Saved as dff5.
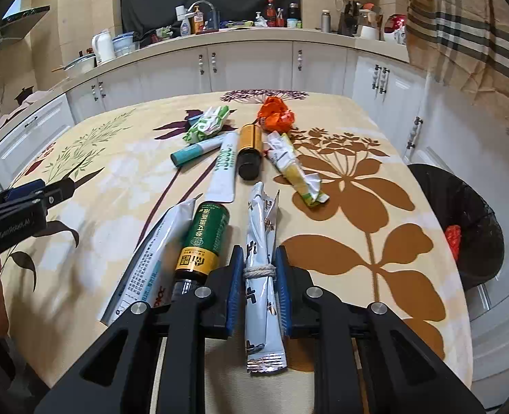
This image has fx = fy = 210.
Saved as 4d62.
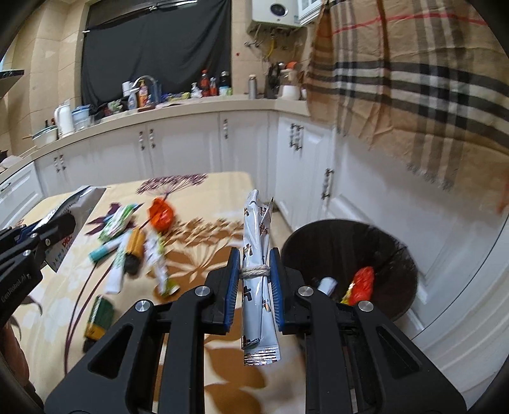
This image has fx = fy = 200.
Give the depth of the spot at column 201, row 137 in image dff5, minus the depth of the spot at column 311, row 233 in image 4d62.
-0.18 m.
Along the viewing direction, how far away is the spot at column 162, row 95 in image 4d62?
Around 1.35 m.
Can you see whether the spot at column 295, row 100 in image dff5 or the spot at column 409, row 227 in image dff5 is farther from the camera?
The spot at column 295, row 100 in image dff5.
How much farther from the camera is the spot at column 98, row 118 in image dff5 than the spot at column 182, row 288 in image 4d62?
0.23 m.
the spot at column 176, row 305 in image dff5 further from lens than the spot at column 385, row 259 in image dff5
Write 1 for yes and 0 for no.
0
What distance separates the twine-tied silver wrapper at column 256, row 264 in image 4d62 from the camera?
Around 0.11 m.
